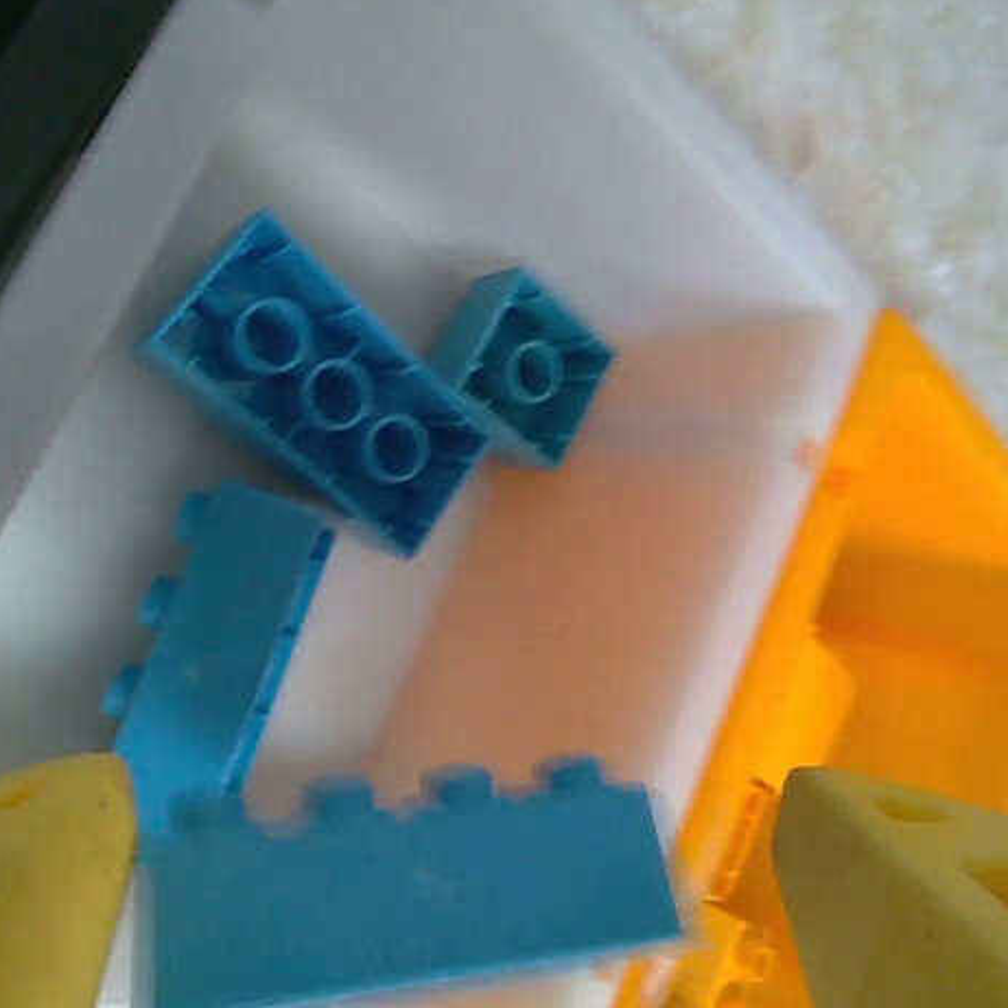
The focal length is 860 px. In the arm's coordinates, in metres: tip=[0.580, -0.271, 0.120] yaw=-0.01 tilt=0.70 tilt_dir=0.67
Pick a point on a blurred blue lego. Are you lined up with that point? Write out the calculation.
Blurred blue lego: pixel (412, 882)
Going straight down, the gripper lands at: (425, 784)
Gap right in the picture ~ -0.003 m
Gap up in the picture ~ -0.010 m
Picture right, in the arm's axes = (cos(yaw), sin(yaw)) = (cos(-0.01), sin(-0.01)) = (1.000, -0.010)
Picture up, in the arm's axes = (-sin(yaw), cos(yaw)) = (0.010, 1.000)
Move = gap right * picture right + gap up * picture up = -0.003 * (1.000, -0.010) + (-0.010) * (0.010, 1.000) = (-0.003, -0.010) m
Target = tip + move = (0.580, -0.271) + (-0.003, -0.010) = (0.577, -0.281) m
Distance to move = sqrt((-0.003)**2 + (-0.010)**2) = 0.010 m
Lined up (within 0.02 m)? 0.010 < 0.02, so yes
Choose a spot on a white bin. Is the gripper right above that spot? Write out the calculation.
White bin: pixel (423, 49)
Going straight down, the gripper lands at: (425, 784)
Gap right in the picture ~ 0.017 m
Gap up in the picture ~ 0.100 m
Picture right, in the arm's axes = (cos(yaw), sin(yaw)) = (cos(-0.01), sin(-0.01)) = (1.000, -0.010)
Picture up, in the arm's axes = (-sin(yaw), cos(yaw)) = (0.010, 1.000)
Move = gap right * picture right + gap up * picture up = 0.017 * (1.000, -0.010) + 0.100 * (0.010, 1.000) = (0.018, 0.100) m
Target = tip + move = (0.580, -0.271) + (0.018, 0.100) = (0.598, -0.171) m
Distance to move = sqrt(0.018**2 + 0.100**2) = 0.102 m
Lined up (within 0.02 m)? 0.102 >= 0.02, so no
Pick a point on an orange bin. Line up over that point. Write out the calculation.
Orange bin: pixel (947, 593)
Going straight down, the gripper lands at: (425, 784)
Gap right in the picture ~ 0.175 m
Gap up in the picture ~ 0.005 m
Picture right, in the arm's axes = (cos(yaw), sin(yaw)) = (cos(-0.01), sin(-0.01)) = (1.000, -0.010)
Picture up, in the arm's axes = (-sin(yaw), cos(yaw)) = (0.010, 1.000)
Move = gap right * picture right + gap up * picture up = 0.175 * (1.000, -0.010) + 0.005 * (0.010, 1.000) = (0.175, 0.003) m
Target = tip + move = (0.580, -0.271) + (0.175, 0.003) = (0.755, -0.268) m
Distance to move = sqrt(0.175**2 + 0.003**2) = 0.175 m
Lined up to begin with (within 0.02 m)? 0.175 >= 0.02, so no
